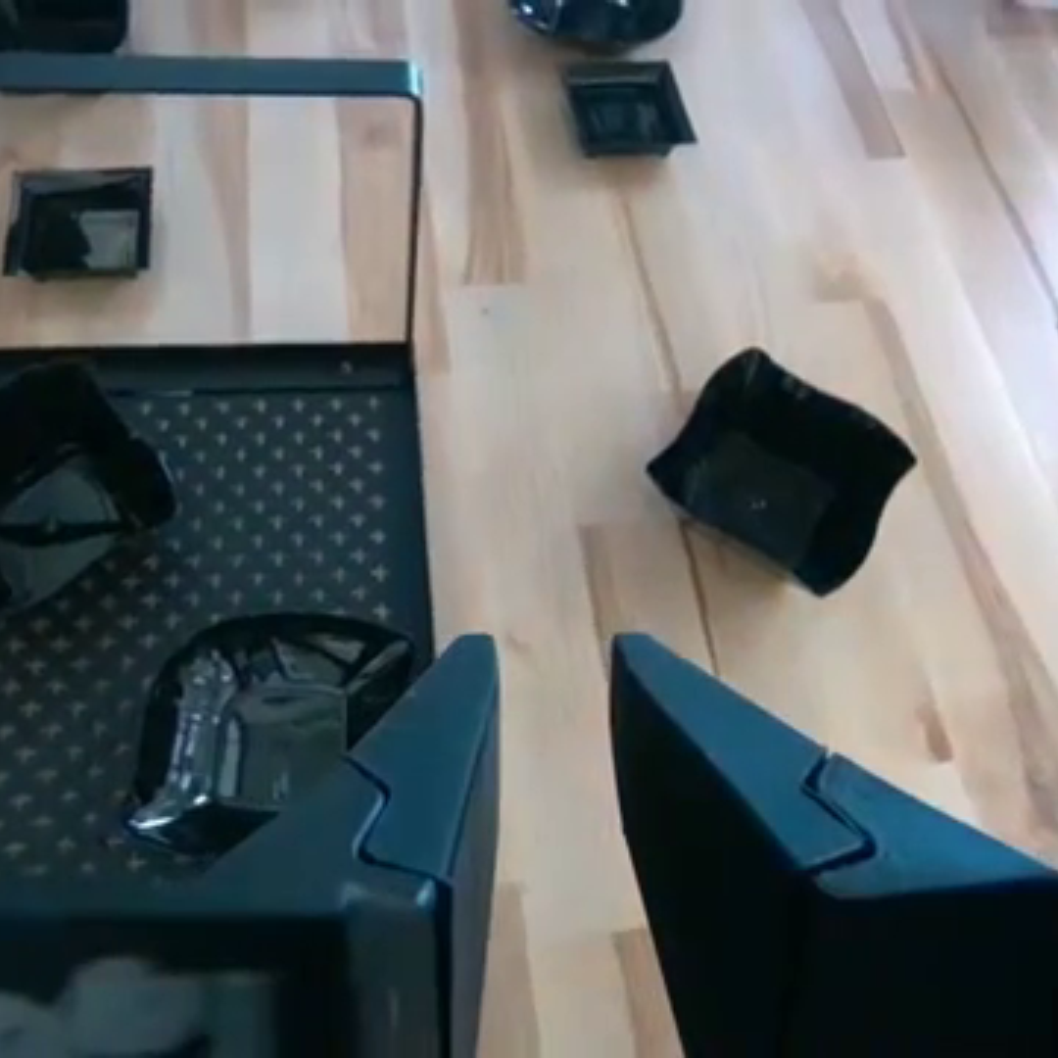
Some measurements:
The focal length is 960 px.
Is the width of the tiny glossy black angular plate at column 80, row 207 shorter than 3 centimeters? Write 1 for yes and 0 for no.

0

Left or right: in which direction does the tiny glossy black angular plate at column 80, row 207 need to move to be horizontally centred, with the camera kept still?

right

